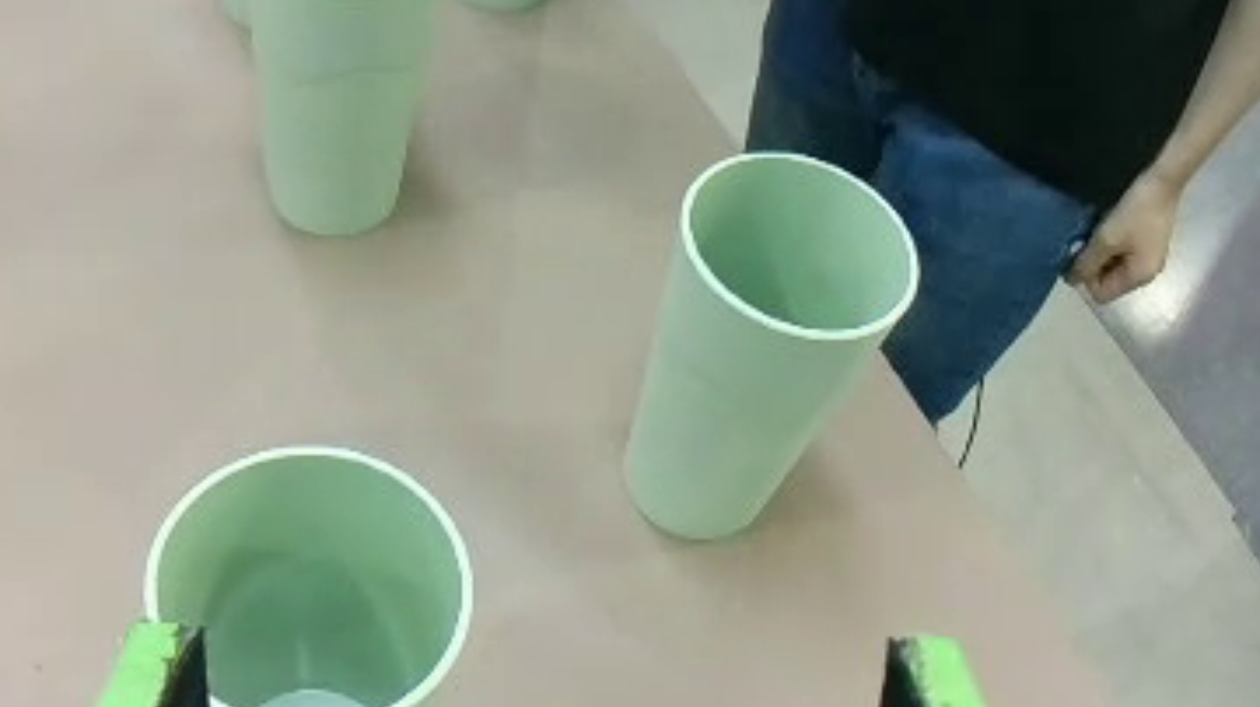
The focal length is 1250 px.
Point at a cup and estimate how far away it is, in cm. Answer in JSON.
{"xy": [792, 278], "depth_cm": 48.4}
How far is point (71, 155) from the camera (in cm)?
64.4
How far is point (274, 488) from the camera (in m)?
0.362
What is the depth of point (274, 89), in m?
0.556
